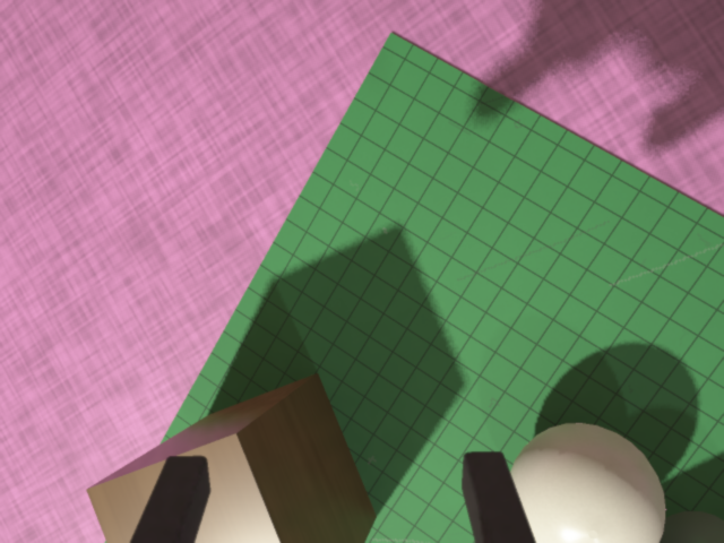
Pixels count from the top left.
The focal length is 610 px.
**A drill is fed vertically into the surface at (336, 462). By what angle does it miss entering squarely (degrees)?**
around 90 deg

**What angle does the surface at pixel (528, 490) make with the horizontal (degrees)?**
around 53 deg

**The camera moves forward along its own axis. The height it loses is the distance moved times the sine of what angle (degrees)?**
around 76 deg

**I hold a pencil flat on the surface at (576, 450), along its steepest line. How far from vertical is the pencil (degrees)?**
around 29 deg

